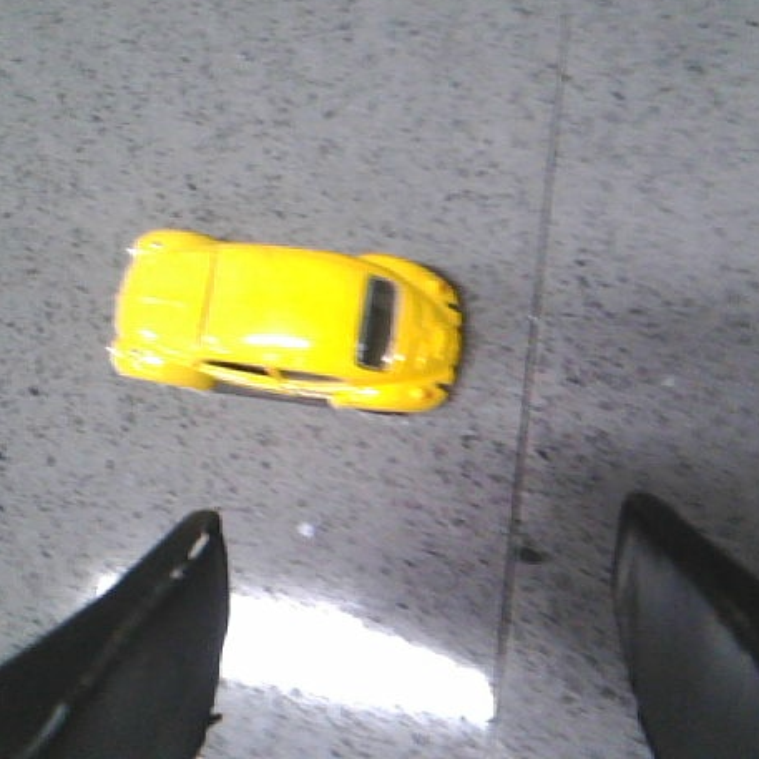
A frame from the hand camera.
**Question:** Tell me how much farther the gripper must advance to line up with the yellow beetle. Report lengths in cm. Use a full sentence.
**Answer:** Measured along the approach axis, the fingertips are short of the yellow beetle by 11.3 centimeters.

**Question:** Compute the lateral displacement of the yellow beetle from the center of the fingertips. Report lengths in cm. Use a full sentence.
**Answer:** The side offset from the fingertips to the yellow beetle works out to 2.3 centimeters to the left.

